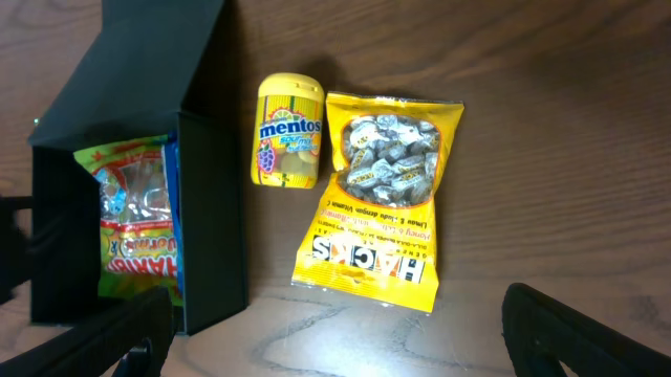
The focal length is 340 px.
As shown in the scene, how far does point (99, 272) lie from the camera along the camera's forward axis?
1.284 ft

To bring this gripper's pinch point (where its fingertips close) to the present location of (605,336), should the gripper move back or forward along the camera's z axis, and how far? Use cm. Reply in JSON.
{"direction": "back", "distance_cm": 3.1}

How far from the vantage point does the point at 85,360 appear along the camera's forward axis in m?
0.064

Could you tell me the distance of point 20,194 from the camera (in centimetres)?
47.1

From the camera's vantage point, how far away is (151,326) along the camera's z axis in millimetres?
85

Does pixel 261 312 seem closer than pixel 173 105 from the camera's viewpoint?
No

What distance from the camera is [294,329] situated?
31.7 centimetres

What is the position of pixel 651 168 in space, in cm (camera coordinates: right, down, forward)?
(21.8, -1.3, 23.1)

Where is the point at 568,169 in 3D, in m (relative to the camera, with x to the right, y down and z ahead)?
(0.173, -0.013, 0.247)

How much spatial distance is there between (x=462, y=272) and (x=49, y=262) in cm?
40.0

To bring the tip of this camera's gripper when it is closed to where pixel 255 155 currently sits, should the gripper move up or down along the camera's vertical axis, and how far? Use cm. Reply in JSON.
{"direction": "up", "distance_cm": 6.1}

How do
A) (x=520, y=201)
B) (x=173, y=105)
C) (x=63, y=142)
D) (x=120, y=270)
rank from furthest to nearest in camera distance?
(x=120, y=270)
(x=63, y=142)
(x=173, y=105)
(x=520, y=201)

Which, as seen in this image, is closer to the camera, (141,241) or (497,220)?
(497,220)

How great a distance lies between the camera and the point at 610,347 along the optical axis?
0.198ft

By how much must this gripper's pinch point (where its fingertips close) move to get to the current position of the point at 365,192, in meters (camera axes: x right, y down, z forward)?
(0.026, -0.031, 0.169)

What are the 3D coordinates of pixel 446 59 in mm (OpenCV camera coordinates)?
(95, -107, 282)

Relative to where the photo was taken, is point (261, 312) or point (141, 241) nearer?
point (261, 312)

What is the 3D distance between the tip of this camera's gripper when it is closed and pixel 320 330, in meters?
0.234

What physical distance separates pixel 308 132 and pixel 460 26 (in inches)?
6.04

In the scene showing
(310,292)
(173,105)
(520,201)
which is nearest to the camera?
(520,201)

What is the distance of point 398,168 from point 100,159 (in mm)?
318

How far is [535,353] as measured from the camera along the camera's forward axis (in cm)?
8.2

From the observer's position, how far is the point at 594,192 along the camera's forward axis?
241 mm

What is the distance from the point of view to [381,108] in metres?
0.273

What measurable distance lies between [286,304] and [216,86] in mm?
237

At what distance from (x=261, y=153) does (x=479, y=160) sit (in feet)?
0.570

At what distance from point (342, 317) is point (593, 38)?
0.295 meters
